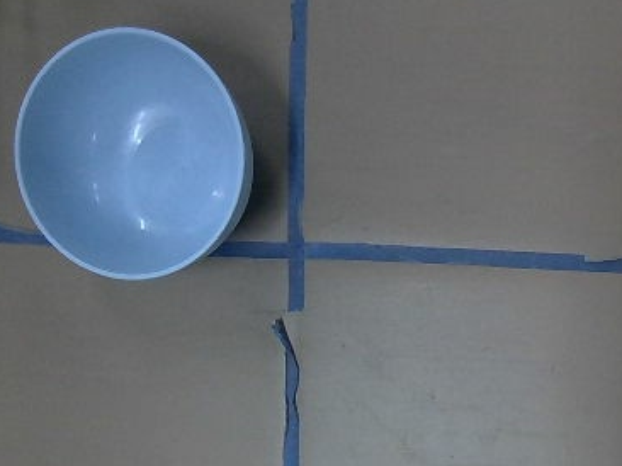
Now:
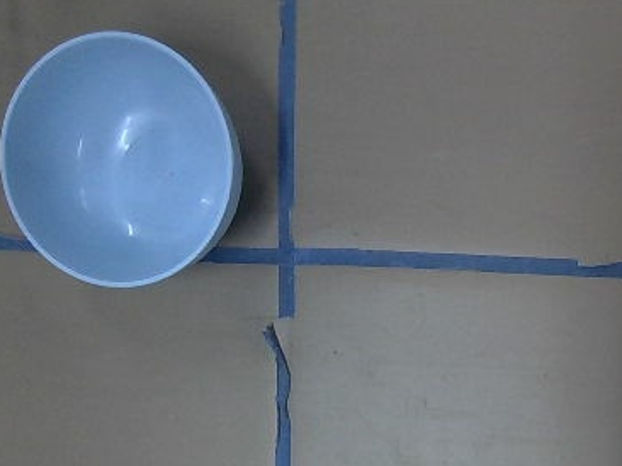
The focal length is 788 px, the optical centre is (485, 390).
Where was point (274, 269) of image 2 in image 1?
[284, 263]
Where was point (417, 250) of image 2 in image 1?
[425, 245]
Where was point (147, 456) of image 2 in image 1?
[156, 448]
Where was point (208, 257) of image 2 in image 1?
[218, 251]
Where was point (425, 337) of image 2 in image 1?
[433, 331]
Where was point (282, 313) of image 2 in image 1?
[292, 307]
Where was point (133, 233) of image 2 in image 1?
[145, 228]
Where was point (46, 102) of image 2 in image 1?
[61, 97]
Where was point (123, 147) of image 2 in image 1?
[135, 141]
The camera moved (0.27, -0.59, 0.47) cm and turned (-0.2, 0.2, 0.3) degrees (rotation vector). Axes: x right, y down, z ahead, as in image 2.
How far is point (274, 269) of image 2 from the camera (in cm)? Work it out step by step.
In image 1: (284, 263)
Lens distortion: small
Without the rotation = (284, 263) rotated by (0.2, -0.2, -0.3) degrees = (280, 261)
Parallax in y = 261 - 269 = -8 px, too small to triangulate
Estimated depth ≈ 47.7 cm
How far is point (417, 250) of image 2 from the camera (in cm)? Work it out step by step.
In image 1: (425, 245)
Lens distortion: small
Without the rotation = (425, 245) rotated by (0.2, -0.2, -0.3) degrees = (421, 242)
Parallax in y = 242 - 250 = -8 px, too small to triangulate
Estimated depth ≈ 46.7 cm
